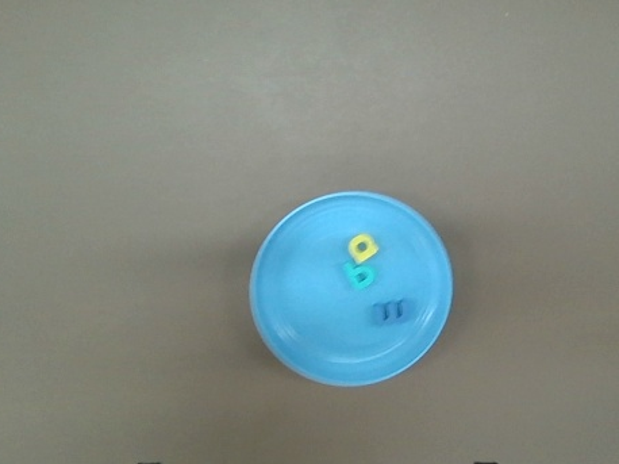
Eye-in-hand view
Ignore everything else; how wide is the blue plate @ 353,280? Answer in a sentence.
To fit around the blue plate @ 353,280, the fingers should spread 198 mm.
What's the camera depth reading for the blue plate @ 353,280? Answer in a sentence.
The blue plate @ 353,280 has a depth from the camera of 524 mm.
